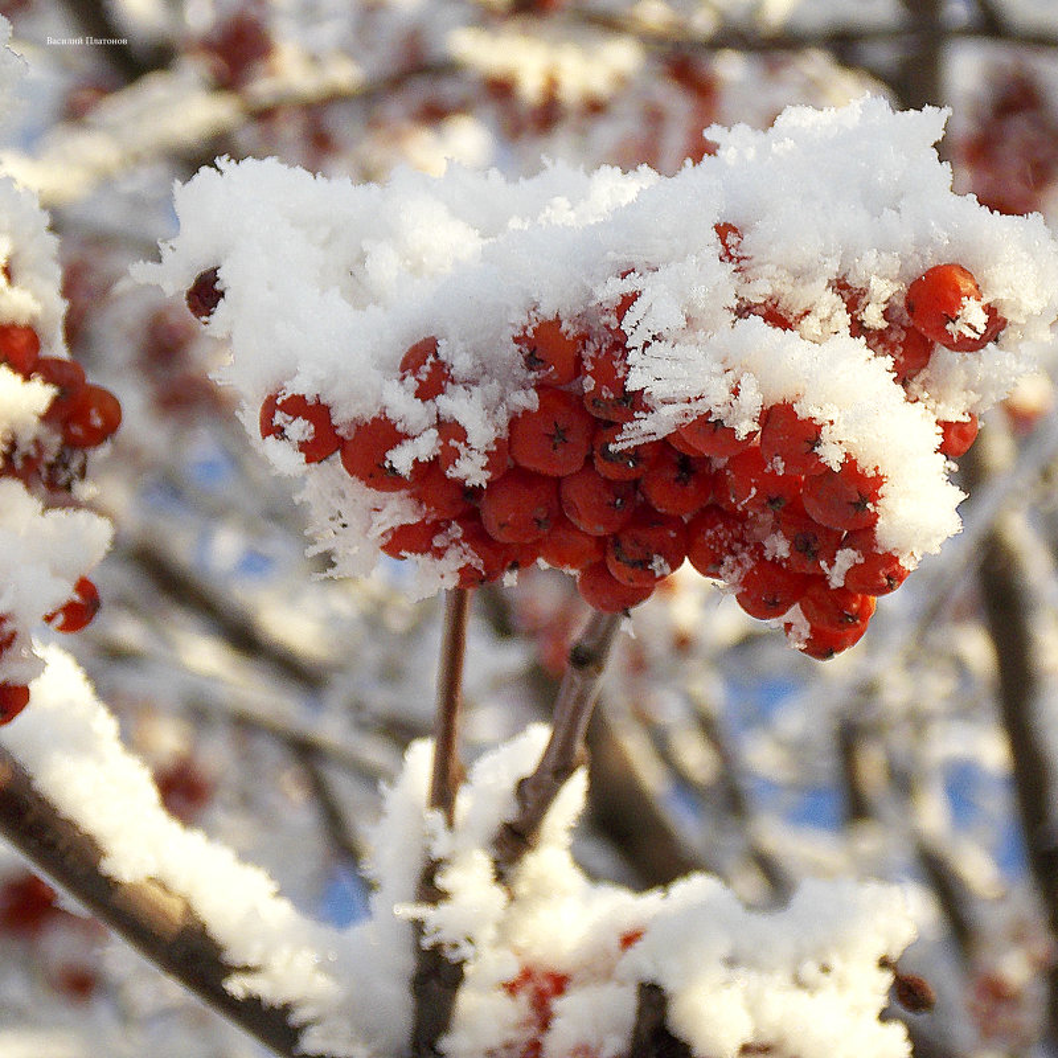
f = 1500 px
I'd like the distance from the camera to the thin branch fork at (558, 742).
~0.192 m

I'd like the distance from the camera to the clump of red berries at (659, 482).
~0.166 m

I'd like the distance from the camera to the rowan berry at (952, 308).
~0.156 m

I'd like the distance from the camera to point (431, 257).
~0.183 m

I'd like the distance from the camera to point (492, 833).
~0.205 m

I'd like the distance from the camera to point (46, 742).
~0.205 m

